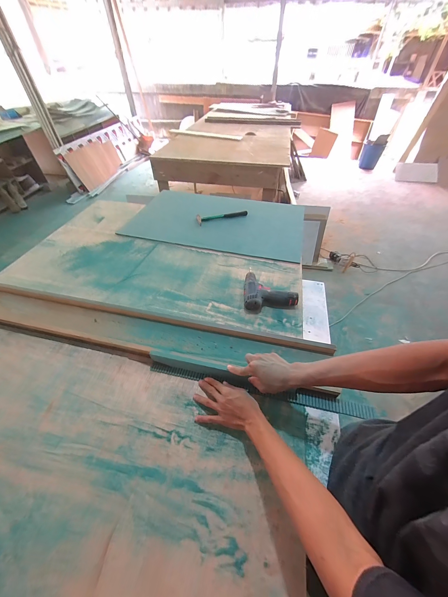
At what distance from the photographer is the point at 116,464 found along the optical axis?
0.49 metres

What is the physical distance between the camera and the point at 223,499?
45.8 cm

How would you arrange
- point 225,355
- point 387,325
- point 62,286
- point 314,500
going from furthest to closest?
point 387,325 > point 62,286 > point 225,355 > point 314,500

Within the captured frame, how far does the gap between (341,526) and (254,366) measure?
10.99 inches

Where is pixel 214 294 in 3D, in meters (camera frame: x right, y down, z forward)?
(-0.037, -0.014, 0.843)

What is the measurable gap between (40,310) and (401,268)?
260.3 centimetres

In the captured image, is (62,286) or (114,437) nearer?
(114,437)

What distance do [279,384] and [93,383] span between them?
49.3 cm

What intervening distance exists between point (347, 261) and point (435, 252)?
925 mm

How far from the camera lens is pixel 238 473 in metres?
0.48

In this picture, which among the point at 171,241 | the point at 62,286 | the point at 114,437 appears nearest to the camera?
the point at 114,437

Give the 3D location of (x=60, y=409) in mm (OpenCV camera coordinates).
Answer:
(-409, 280, 568)

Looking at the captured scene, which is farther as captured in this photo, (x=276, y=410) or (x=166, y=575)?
(x=276, y=410)

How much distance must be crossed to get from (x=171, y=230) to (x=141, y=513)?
3.343 feet

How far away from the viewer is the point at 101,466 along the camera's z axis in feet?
1.62

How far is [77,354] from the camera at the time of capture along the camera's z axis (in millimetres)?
670

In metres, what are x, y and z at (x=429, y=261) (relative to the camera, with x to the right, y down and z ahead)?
(1.908, -0.348, 2.097)

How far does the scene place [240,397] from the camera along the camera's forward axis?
1.730ft

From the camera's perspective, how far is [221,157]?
2022mm

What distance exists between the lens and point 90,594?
1.236ft

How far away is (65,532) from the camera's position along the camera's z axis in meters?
0.42

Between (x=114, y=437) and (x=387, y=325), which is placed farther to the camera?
(x=387, y=325)

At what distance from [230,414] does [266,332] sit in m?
0.29
